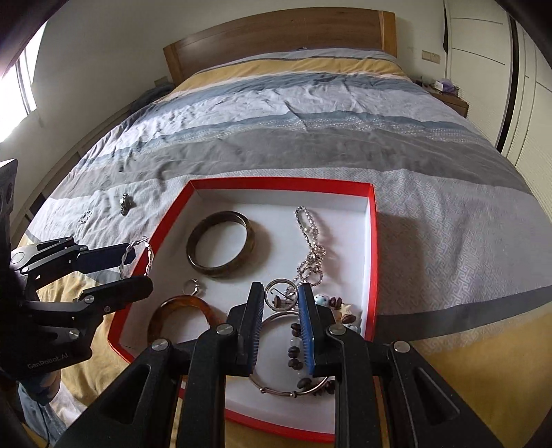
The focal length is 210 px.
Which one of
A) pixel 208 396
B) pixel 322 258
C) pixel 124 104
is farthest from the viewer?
pixel 124 104

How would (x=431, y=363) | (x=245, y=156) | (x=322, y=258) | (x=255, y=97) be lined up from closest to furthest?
(x=431, y=363), (x=322, y=258), (x=245, y=156), (x=255, y=97)

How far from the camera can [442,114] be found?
39.5 centimetres

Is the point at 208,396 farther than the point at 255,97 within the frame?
No

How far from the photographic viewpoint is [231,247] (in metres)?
0.211

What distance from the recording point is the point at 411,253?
16.9 cm

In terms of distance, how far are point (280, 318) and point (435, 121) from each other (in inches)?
21.69

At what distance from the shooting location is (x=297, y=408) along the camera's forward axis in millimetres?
113

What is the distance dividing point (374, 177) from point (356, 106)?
327mm

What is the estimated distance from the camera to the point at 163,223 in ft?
0.660

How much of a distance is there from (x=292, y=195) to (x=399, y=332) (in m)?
0.163

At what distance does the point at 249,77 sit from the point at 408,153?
106.5 cm

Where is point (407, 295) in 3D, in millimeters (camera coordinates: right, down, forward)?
(104, 50, 148)

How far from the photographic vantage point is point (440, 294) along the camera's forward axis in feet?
0.455

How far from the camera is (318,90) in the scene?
1.859ft

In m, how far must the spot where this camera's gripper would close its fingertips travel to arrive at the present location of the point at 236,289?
0.068

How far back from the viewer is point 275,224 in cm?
21.8

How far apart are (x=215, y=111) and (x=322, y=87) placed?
37.2cm

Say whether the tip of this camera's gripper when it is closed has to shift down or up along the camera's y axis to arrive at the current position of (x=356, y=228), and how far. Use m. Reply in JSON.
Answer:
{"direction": "up", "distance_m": 0.043}

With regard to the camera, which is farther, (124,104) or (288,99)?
(124,104)

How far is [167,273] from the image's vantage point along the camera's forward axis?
20.2cm

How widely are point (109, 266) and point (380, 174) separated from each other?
305mm

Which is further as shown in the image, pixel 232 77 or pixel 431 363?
pixel 232 77

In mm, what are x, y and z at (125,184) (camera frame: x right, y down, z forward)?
(-327, -107, 352)

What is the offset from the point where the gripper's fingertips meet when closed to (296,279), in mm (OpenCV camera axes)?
(12, 1, 47)

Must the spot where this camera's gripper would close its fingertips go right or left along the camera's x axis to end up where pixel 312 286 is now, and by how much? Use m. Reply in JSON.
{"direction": "right", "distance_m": 0.025}

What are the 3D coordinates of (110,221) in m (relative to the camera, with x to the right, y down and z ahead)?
(-0.300, -0.024, 0.286)
